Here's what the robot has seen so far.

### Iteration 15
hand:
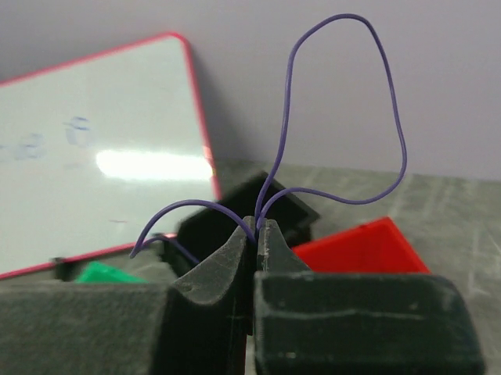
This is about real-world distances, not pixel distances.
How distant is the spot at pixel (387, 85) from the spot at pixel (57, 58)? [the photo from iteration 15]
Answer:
0.574 m

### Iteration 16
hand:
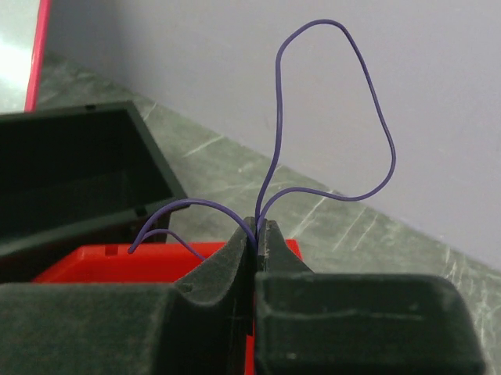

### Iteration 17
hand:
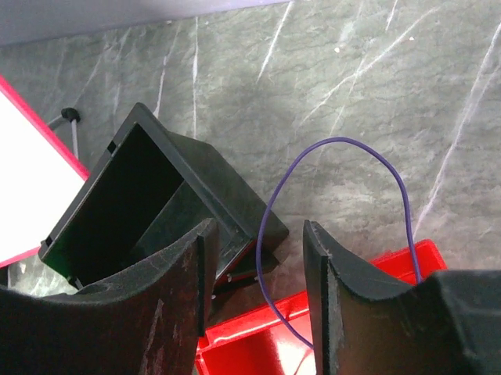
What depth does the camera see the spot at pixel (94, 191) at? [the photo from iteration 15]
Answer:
0.516 m

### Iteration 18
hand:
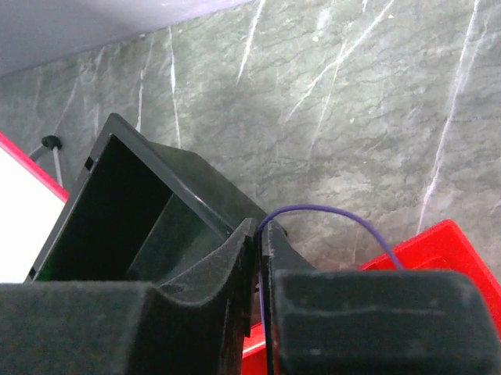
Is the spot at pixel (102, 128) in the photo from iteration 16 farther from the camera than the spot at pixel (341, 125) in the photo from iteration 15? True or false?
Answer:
false

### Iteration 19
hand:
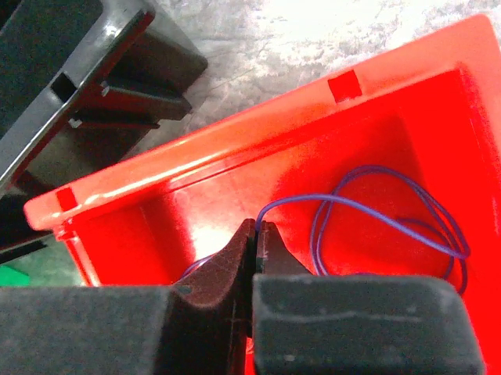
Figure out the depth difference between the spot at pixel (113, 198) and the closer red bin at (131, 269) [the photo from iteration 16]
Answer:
0.104 m
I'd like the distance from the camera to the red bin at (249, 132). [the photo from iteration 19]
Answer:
0.089 m
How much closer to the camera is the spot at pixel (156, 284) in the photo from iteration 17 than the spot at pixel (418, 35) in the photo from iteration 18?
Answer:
0.116 m
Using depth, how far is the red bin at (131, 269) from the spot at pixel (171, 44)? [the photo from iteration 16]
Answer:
0.264 m
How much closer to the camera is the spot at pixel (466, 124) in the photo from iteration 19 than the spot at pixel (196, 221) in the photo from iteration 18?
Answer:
0.183 m
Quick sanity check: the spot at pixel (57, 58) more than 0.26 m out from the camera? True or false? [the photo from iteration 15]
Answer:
true
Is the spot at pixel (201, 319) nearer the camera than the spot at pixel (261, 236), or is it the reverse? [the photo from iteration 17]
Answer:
the spot at pixel (201, 319)
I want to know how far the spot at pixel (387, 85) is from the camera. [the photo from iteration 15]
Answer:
0.456 m
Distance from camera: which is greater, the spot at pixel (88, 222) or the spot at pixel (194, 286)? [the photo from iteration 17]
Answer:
the spot at pixel (88, 222)
